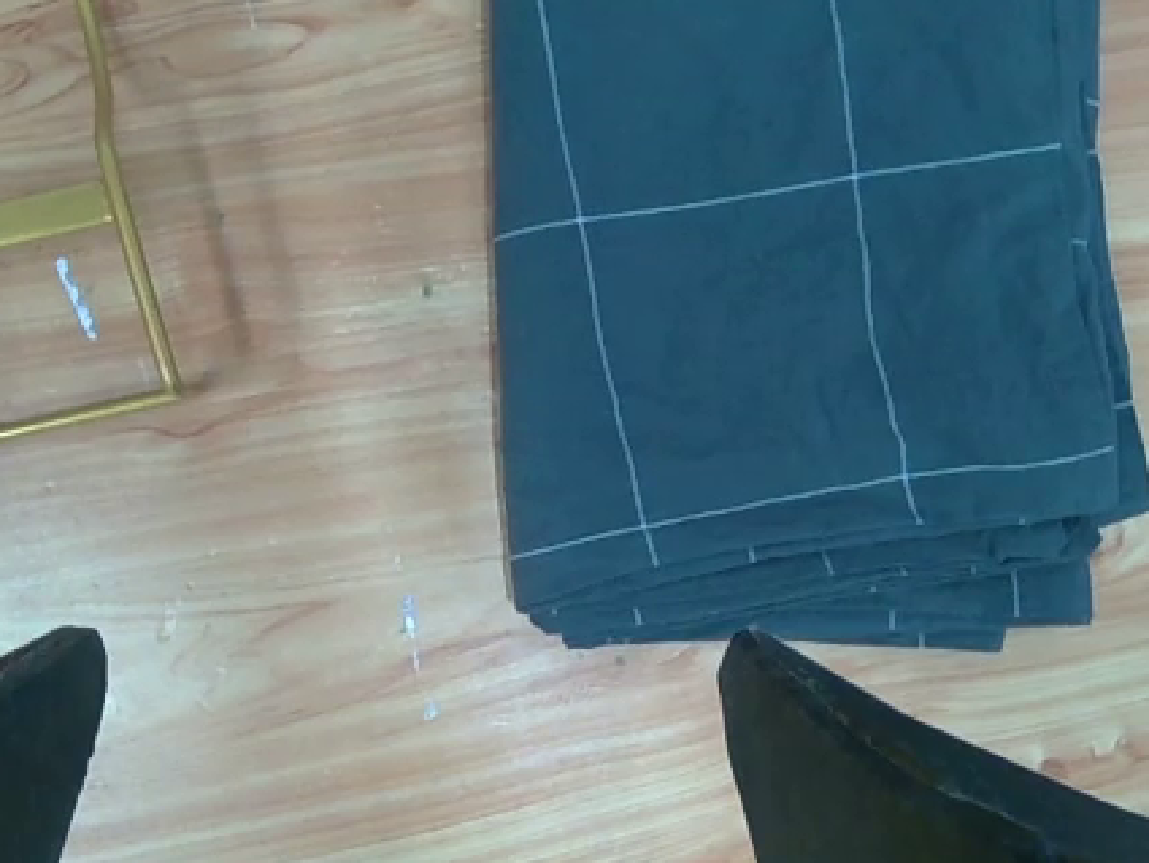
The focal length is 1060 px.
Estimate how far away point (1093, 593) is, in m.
0.362
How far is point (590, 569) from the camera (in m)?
0.321
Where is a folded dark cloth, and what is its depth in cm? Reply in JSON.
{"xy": [815, 234], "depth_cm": 31.8}
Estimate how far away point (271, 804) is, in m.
0.346
